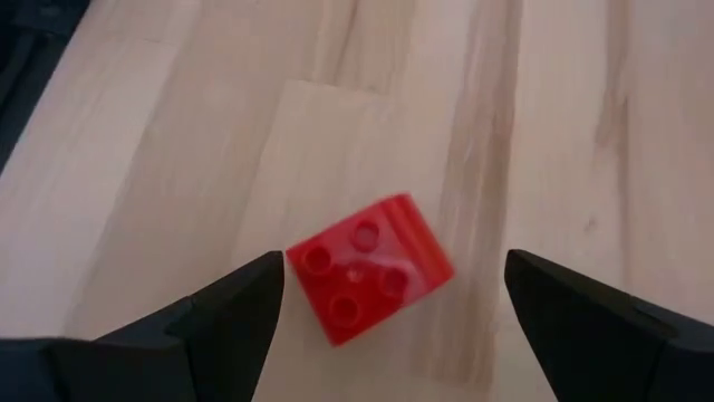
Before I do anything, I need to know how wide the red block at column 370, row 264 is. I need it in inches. I'd estimate 1.1 inches.
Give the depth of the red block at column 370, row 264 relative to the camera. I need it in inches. Estimated at 4.1 inches.
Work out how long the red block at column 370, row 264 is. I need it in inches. Around 1.7 inches, longest side.
